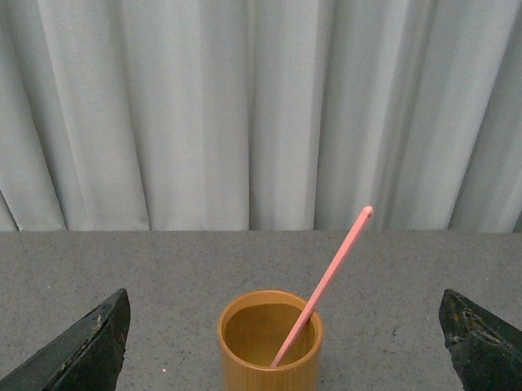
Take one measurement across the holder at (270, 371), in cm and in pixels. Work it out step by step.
Real size ≈ 7.2 cm
Edges: (222, 363), (318, 363)
Apparent size = 318 - 222 = 96 px
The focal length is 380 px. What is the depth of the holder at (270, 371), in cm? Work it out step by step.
Depth = focal length * real size / apparent size = 380 * 7.2 / 96 = 28.5 cm
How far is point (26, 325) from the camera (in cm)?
45.7
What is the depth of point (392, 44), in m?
0.518
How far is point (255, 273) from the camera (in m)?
0.541
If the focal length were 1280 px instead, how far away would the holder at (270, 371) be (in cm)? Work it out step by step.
Depth = focal length * real size / apparent size = 1280 * 7.2 / 96 = 96.0 cm
